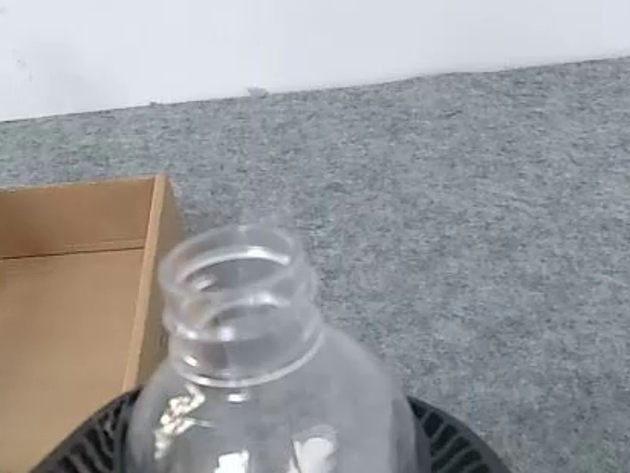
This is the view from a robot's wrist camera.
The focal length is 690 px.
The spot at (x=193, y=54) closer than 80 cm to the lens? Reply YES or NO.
YES

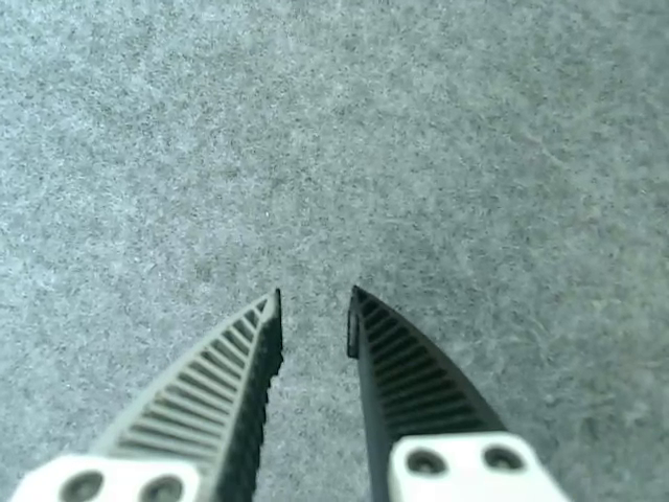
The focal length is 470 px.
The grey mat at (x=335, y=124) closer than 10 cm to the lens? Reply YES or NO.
NO

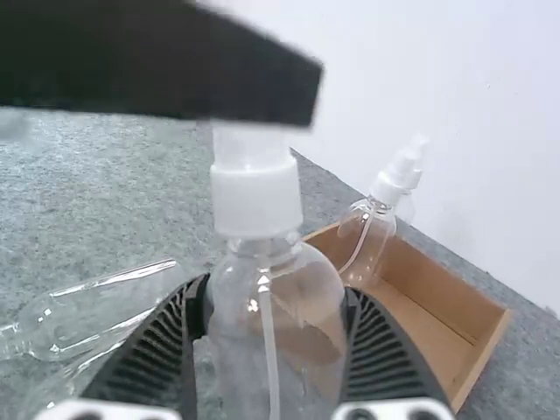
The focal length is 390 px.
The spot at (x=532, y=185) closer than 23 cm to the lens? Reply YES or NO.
NO

